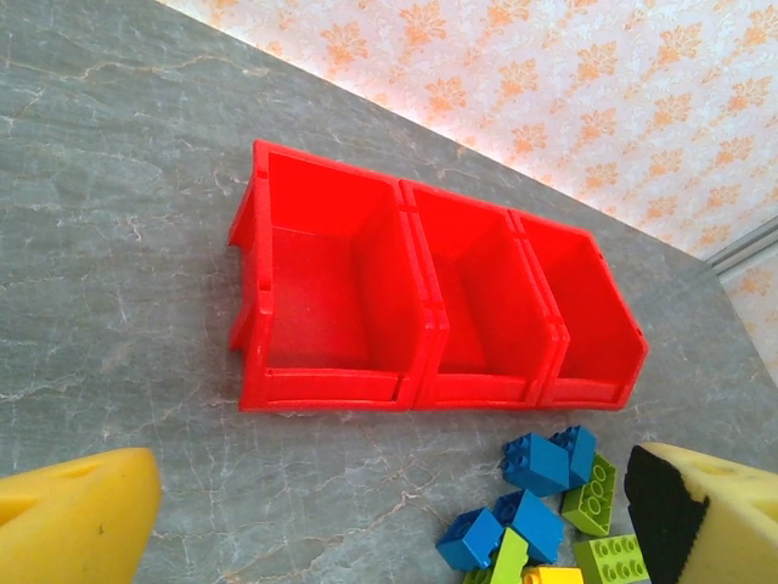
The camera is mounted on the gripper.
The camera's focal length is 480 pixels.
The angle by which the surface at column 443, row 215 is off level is 89 deg.
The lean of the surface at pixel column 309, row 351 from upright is 90 deg.
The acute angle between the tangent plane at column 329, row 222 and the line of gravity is 0 deg.
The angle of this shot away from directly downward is 45 deg.
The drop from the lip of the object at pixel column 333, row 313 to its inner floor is 7.7 centimetres.
